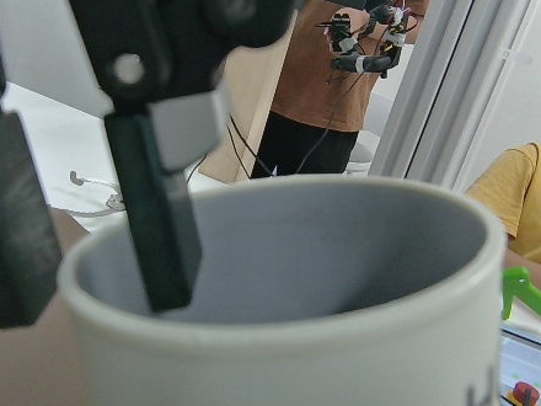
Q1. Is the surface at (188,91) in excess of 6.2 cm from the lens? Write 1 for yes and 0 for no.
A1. 1

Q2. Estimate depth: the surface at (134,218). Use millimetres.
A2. 115

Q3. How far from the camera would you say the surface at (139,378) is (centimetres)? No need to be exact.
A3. 10

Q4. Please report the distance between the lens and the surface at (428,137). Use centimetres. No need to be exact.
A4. 47

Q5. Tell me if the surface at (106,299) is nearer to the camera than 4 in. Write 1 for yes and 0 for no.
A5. 0

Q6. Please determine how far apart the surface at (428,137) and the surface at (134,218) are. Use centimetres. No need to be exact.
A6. 39

